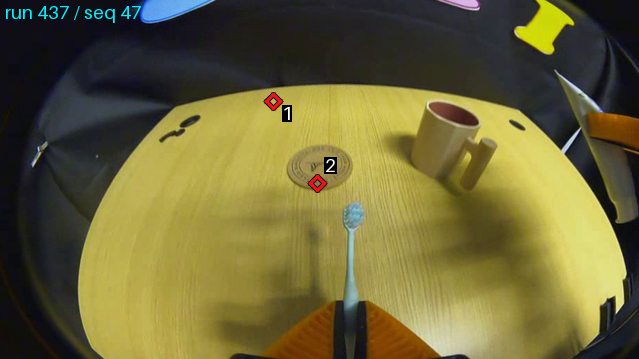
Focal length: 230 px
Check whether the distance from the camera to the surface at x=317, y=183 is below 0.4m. Yes.
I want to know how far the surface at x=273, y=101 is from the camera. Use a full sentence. The distance between the lens and the surface at x=273, y=101 is 0.482m.
